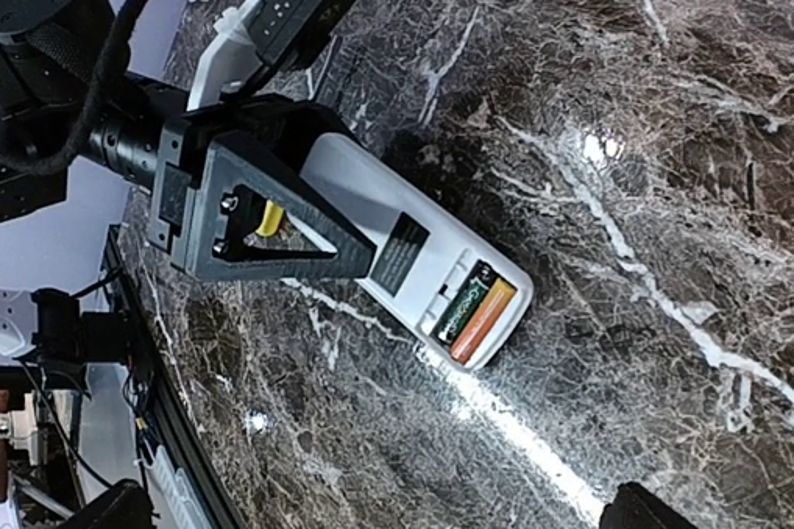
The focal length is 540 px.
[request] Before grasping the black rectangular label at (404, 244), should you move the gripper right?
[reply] Yes
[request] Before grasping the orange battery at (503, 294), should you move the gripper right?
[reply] Yes
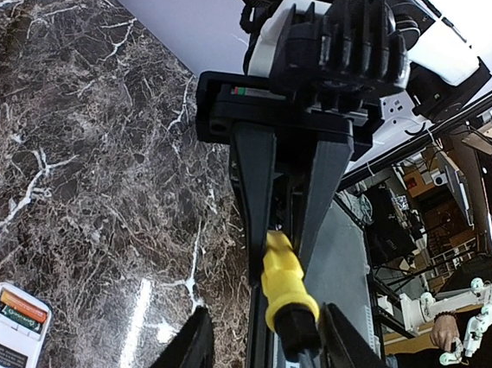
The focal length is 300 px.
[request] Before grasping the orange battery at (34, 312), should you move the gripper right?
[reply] No
